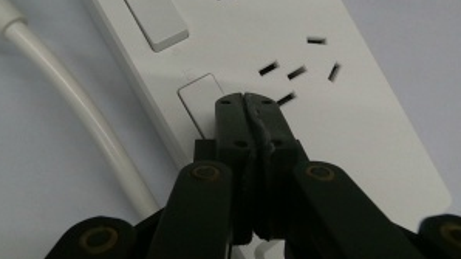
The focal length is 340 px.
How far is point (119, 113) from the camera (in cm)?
13.1
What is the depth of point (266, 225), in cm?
8.0
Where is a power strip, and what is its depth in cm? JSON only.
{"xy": [218, 11], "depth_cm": 12.0}
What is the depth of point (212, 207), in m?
0.063
